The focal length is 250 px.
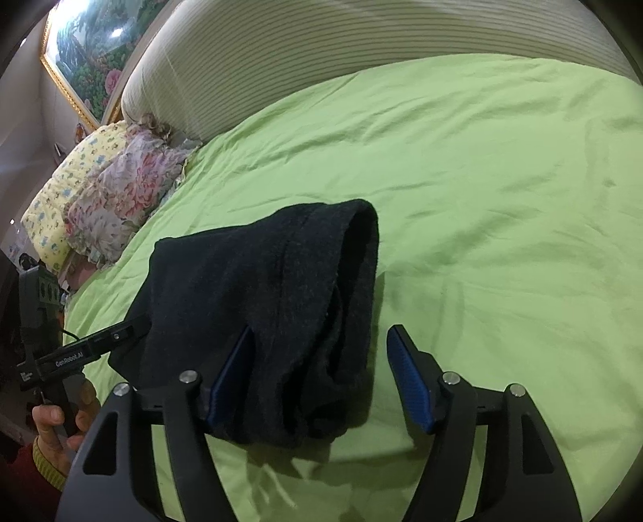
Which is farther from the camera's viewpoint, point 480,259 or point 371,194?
point 371,194

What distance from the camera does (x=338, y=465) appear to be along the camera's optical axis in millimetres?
98

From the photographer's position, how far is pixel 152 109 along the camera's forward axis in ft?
1.382

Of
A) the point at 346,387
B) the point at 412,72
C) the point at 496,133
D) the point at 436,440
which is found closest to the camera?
the point at 436,440

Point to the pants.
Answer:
(281, 305)

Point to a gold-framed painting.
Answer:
(84, 52)

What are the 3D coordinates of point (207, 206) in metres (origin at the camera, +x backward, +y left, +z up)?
(-0.337, 0.169, 0.091)

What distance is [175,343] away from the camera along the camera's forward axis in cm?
13.4

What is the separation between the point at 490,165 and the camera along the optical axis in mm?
139

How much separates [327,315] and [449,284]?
0.242ft

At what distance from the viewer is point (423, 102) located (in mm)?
204

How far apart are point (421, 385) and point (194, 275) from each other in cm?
14.5

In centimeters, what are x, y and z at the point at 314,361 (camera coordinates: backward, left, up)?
(-8.4, 0.2, -3.4)

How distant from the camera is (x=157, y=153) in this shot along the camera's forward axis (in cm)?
47.7

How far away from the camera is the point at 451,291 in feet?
0.391

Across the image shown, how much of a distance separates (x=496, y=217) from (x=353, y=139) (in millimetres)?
171

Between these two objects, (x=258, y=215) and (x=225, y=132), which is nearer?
(x=258, y=215)

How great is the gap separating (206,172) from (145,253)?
7.71 inches

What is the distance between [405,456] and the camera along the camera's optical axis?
0.086 meters
